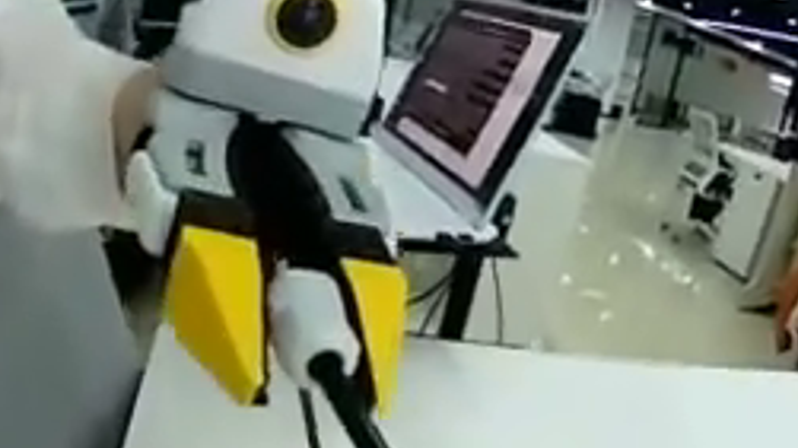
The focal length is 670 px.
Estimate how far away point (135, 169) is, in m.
0.21
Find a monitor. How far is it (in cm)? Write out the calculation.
Location: (465, 109)
Edge pixels: (425, 180), (528, 8)
Span in pixels = sqrt((528 - 425)^2 + (180 - 8)^2) = 200 px
Physical span ≈ 23.7 cm
Distance = focal length * physical span / span in pixels = 670 * 23.7 / 200 = 79.4 cm
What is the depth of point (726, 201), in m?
4.22
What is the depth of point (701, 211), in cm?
450.4
